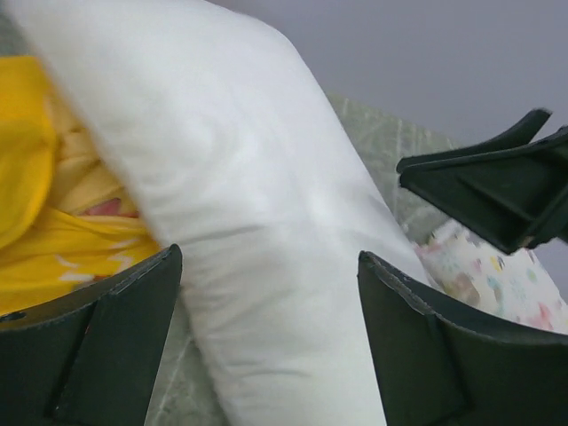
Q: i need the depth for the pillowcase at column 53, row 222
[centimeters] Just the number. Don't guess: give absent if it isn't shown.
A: 35.3
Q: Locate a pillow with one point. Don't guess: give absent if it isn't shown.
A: column 266, row 222
